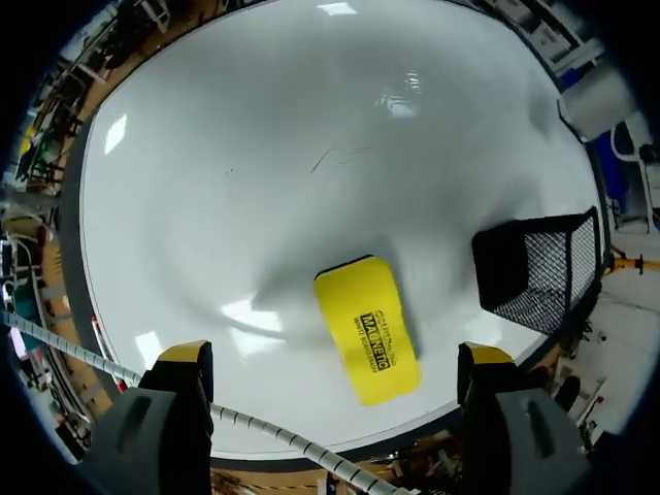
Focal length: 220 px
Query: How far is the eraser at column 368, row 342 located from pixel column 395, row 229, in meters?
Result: 0.083 m
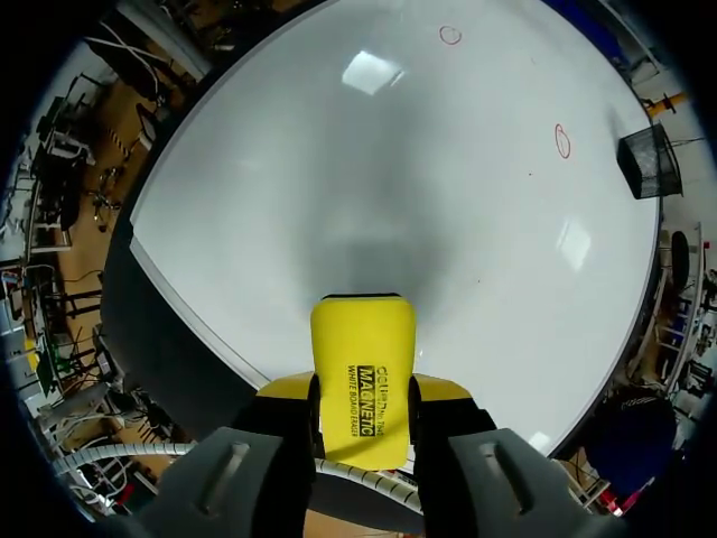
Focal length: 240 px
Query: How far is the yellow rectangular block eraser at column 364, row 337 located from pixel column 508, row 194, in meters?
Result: 0.152 m
